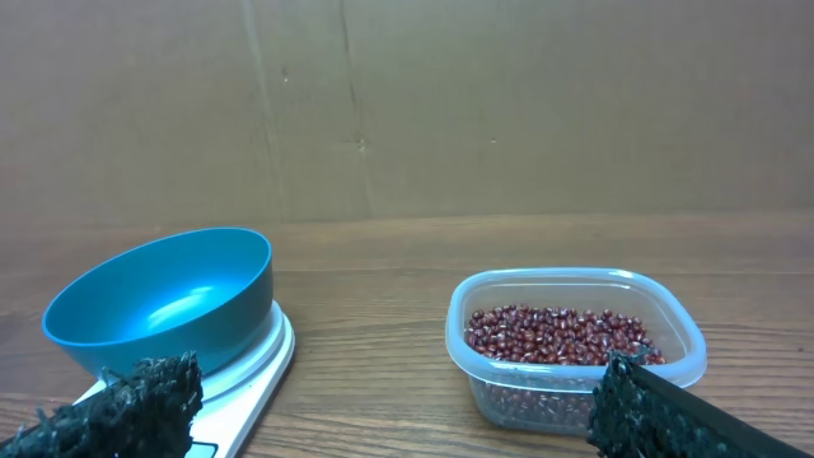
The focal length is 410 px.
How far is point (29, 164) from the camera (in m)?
0.721
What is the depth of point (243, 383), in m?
0.320
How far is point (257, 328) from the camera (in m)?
0.333
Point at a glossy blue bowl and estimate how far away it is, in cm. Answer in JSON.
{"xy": [176, 298], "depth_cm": 39.7}
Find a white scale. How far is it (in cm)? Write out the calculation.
Pixel: (242, 386)
Edges: (216, 371), (266, 401)
Size in pixels = sqrt((266 - 216)^2 + (401 - 371)^2) = 58 px
Actual size: about 4.4 cm
Depth = focal length * actual size / size in pixels = 410 * 4.4 / 58 = 31.1 cm
